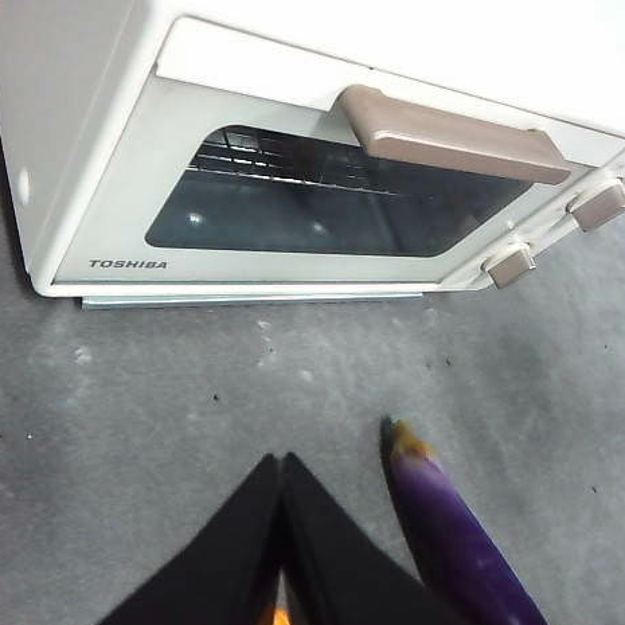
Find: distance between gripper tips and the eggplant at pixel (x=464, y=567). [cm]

Around 28.0 cm

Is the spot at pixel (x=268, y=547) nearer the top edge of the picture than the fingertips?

No

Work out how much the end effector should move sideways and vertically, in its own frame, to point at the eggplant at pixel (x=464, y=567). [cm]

10.5 cm to the right; 18.7 cm down

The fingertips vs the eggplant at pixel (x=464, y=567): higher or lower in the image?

Higher

